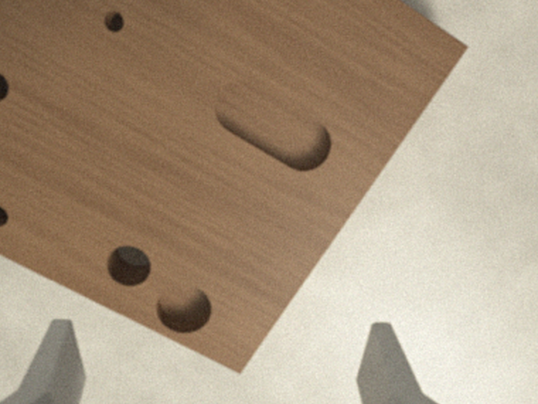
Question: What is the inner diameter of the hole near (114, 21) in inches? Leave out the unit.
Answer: 0.3

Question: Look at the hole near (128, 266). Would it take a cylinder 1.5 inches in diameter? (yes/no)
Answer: No

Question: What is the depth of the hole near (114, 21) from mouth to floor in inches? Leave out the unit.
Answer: 0.5

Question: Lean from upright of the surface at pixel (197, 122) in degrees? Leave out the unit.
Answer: 90

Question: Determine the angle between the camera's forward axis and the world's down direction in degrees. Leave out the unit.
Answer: 17

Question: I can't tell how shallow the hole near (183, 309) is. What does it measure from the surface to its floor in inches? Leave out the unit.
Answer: 0.4

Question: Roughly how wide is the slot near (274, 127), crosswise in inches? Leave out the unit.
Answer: 0.9

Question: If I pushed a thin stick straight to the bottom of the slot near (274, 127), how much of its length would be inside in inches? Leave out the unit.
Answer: 0.3

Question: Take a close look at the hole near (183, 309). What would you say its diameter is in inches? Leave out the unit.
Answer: 1.0

